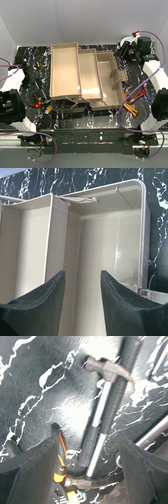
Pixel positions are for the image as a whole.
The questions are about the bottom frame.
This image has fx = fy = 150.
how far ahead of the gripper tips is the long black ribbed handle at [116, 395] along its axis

6.6 centimetres.

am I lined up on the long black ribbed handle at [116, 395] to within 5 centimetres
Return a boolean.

True

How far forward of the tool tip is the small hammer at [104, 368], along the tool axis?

7.7 centimetres.

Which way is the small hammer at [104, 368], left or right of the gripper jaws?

Right.

